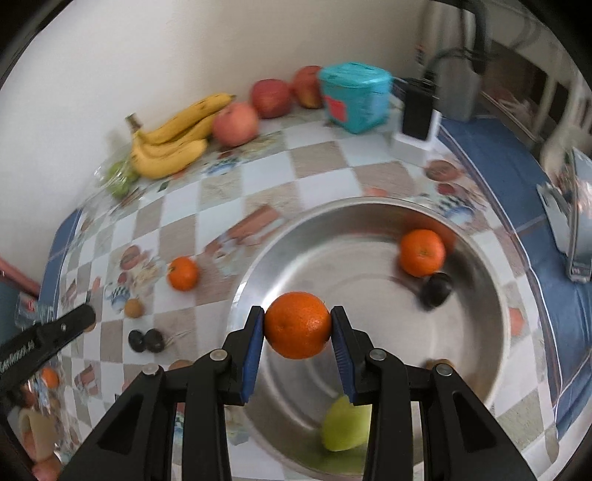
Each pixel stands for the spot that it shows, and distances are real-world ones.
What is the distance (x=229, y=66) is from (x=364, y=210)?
0.379 metres

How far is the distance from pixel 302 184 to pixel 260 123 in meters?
0.182

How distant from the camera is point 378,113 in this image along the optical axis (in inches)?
9.90

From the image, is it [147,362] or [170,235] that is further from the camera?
[170,235]

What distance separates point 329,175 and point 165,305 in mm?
243

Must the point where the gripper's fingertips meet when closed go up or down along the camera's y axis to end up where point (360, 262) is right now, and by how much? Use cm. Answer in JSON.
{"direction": "up", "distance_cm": 2.9}

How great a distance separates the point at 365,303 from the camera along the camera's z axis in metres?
0.184

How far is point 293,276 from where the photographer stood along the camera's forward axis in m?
0.205

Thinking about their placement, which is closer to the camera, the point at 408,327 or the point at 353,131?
the point at 408,327

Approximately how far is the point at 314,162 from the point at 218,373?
10.01 inches

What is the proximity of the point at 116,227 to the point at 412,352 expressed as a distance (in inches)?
18.44

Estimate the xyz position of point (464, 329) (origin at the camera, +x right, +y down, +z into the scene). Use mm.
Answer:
(146, 64, 147)

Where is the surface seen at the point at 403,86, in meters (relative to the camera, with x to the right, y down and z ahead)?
(0.115, -0.177, 0.170)

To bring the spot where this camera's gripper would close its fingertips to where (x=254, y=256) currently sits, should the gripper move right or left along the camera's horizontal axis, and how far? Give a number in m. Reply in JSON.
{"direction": "left", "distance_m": 0.035}

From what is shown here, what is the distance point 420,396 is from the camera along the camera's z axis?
0.064 m

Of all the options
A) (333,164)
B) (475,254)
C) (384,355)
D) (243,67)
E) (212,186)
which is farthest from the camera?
(243,67)

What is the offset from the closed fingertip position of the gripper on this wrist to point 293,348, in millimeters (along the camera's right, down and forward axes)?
(-2, 10, -23)

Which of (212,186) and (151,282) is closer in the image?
(151,282)

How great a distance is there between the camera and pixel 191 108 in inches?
11.87

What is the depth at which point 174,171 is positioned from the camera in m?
0.322

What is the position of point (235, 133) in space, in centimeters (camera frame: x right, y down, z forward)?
(-8.5, -17.5, 28.6)

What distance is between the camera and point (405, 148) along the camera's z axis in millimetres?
225

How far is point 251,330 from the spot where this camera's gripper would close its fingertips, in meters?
0.038

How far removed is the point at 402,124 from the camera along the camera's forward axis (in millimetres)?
208

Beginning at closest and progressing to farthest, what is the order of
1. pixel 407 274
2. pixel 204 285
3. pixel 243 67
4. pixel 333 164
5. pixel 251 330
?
pixel 251 330 → pixel 407 274 → pixel 204 285 → pixel 333 164 → pixel 243 67

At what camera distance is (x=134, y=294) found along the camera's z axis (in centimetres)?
24.5

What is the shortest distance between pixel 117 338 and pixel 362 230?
0.334 m
